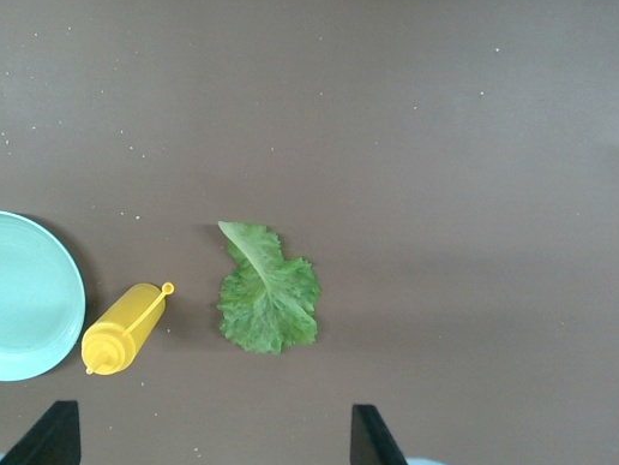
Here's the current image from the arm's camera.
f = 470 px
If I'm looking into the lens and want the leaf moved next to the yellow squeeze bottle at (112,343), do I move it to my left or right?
Right

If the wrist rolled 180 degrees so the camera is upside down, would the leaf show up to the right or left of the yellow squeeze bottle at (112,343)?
Left

